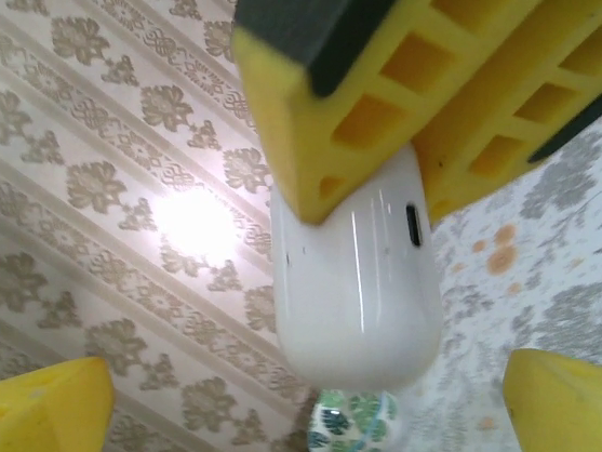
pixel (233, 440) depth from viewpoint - 53.2cm
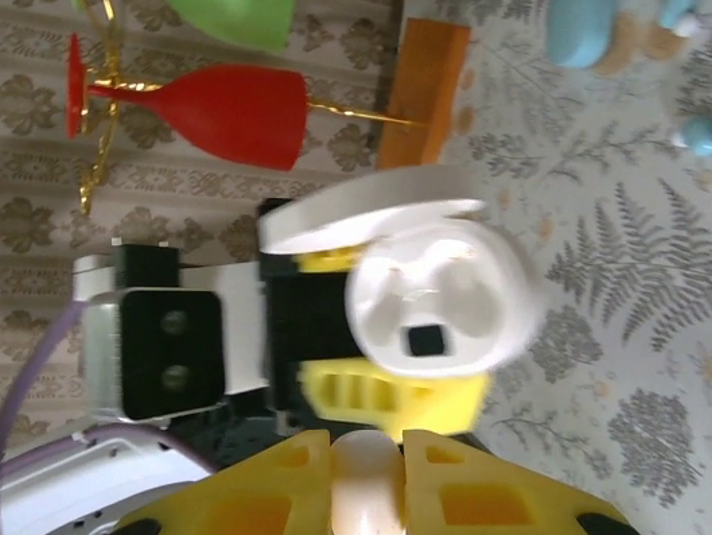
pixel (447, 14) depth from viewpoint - 54.1cm
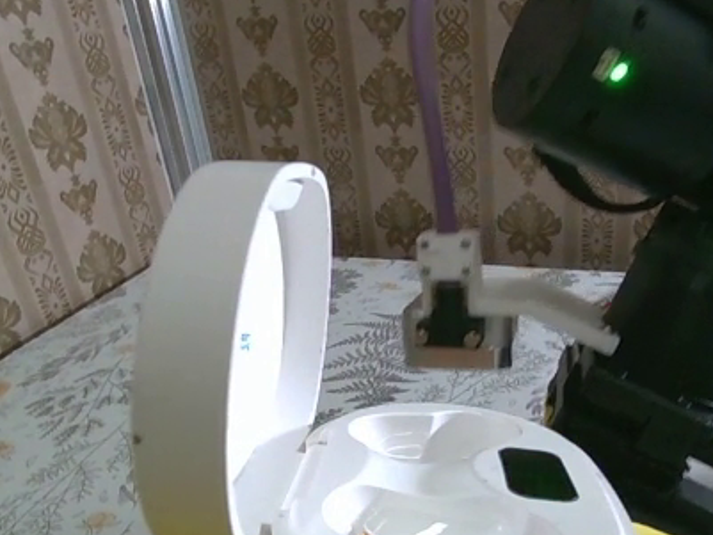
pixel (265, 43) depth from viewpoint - 76.3cm
